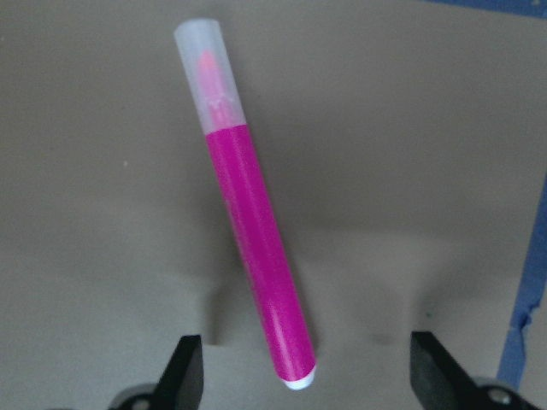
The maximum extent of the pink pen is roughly 5.4 inches.
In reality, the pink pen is 0.6 inches wide.
